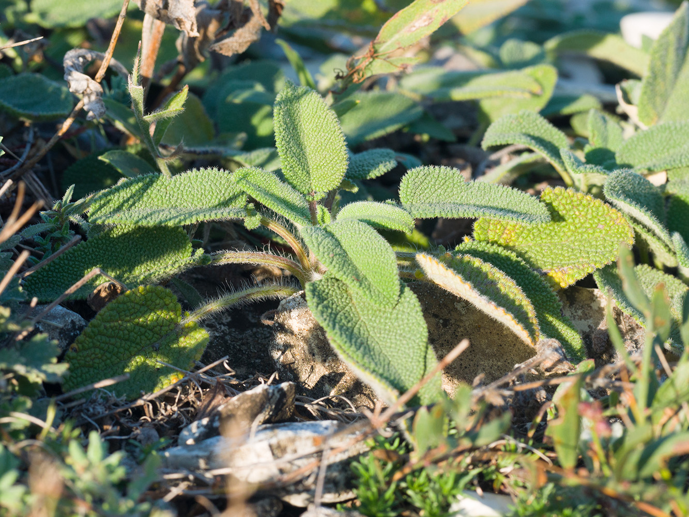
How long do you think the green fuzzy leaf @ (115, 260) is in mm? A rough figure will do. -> 47
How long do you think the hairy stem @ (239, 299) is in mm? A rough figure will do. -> 33
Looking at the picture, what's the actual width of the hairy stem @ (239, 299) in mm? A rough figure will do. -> 3
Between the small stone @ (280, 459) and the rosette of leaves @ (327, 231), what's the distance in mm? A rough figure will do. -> 65
